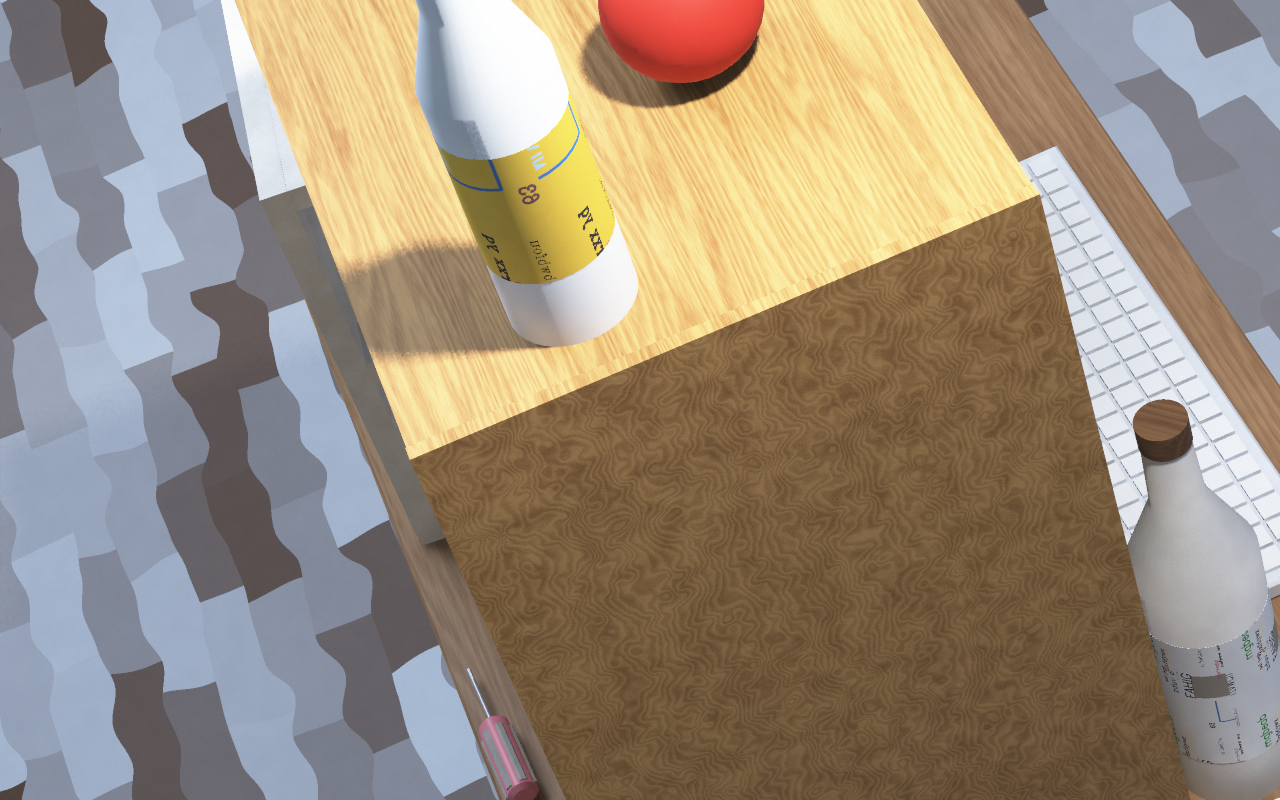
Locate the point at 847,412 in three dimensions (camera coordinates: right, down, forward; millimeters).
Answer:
(93, 6, 1598)

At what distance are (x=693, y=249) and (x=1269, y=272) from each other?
2174 millimetres

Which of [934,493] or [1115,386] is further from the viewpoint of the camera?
[1115,386]

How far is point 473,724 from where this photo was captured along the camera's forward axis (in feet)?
7.54

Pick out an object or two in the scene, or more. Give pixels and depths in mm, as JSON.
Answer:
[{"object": "bottle", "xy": [1206, 617], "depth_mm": 1981}]

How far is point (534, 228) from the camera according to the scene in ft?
4.95

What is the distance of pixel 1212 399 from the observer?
230.0 centimetres

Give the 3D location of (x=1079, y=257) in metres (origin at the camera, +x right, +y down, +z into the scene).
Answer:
(0.297, -0.096, 2.416)

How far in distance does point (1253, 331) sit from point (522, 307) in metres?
2.17

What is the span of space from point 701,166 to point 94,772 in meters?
2.14

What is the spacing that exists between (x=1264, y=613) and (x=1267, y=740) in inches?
3.93

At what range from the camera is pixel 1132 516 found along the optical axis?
2252mm

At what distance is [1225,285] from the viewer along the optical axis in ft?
12.03

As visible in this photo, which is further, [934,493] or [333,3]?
[333,3]

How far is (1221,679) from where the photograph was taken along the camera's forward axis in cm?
202.1

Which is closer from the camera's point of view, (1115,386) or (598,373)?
(598,373)

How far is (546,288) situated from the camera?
153.3 cm

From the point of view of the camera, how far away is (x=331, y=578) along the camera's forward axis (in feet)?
12.18
